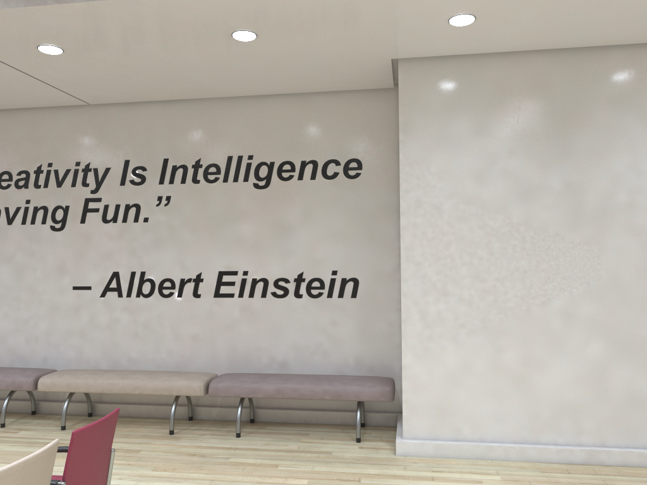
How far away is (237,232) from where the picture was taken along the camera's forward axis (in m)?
6.11

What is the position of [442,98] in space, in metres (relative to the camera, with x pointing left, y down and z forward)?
(-1.06, -1.29, 4.97)

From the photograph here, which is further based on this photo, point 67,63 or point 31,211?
point 31,211

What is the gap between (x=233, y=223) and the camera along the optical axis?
612 cm

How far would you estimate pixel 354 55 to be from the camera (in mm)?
4890

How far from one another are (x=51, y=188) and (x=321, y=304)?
341 centimetres

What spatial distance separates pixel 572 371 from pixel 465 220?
156cm

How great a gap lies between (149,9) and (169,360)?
3.73m

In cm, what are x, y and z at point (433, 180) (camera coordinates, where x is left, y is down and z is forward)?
(-98, -55, 496)

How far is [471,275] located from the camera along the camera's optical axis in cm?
489

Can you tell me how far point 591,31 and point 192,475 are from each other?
474 cm

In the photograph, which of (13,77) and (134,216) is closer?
(13,77)

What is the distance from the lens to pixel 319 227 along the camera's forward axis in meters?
5.97

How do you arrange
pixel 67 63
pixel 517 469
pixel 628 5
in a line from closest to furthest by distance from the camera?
pixel 628 5, pixel 517 469, pixel 67 63

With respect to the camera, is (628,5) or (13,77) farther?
(13,77)

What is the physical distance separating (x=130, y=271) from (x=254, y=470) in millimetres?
2797

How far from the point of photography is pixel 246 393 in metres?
5.45

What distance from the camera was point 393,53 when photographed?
4853 mm

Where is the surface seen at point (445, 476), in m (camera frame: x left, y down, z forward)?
(-0.96, 1.84, 4.42)

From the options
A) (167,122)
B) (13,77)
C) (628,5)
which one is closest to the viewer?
(628,5)

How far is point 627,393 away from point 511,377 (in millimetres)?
937

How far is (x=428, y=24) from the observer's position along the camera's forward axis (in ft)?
14.0

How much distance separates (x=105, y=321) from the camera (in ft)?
20.7
